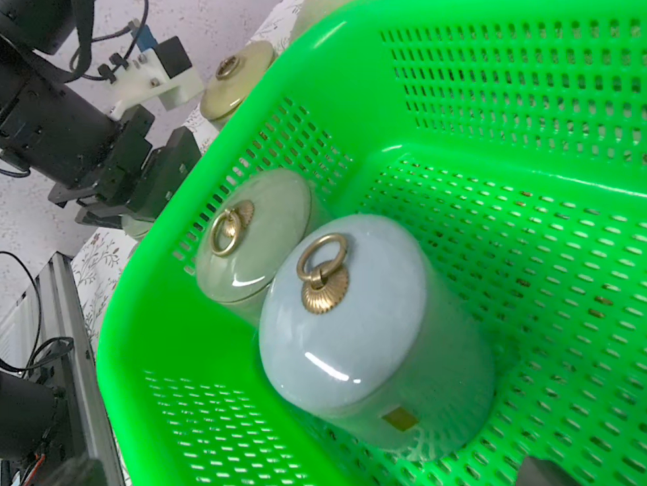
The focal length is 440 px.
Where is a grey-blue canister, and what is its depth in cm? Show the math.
Pixel: (366, 327)
Edge pixels: (297, 407), (452, 291)
Apparent size = sqrt((452 - 297)**2 + (407 - 291)**2) = 194 px
Actual size ~ 7.4 cm
Depth = focal length * actual size / apparent size = 440 * 7.4 / 194 = 16.8 cm
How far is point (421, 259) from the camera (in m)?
0.171
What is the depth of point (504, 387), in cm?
21.0
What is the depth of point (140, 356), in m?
0.253
